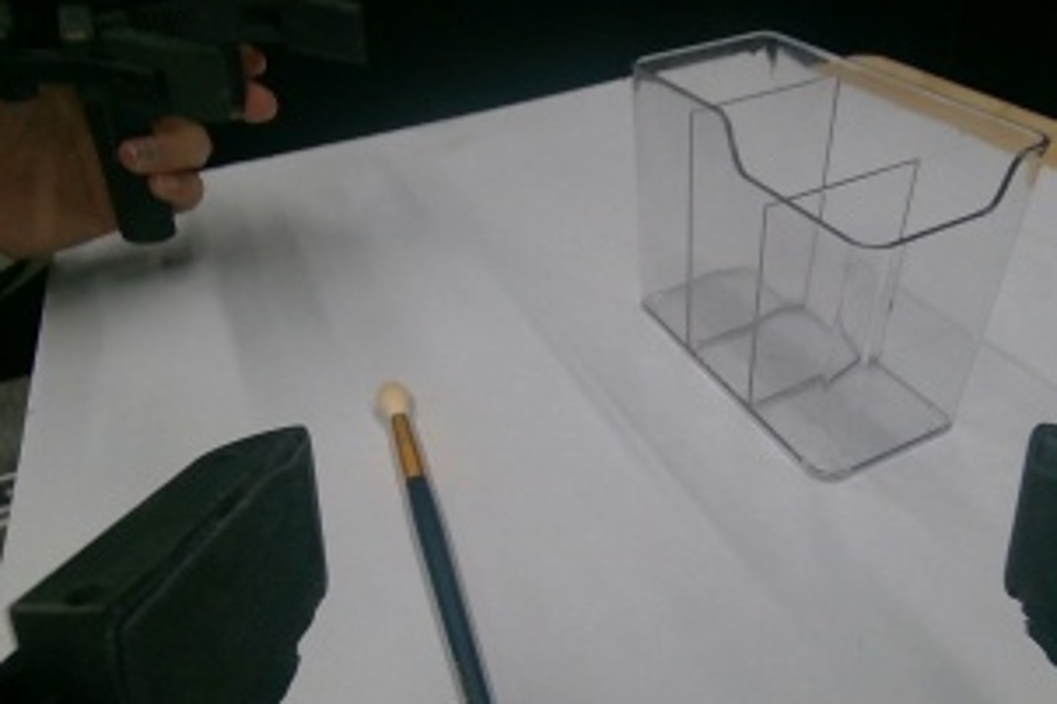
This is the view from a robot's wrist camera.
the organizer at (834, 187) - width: 13 centimetres.
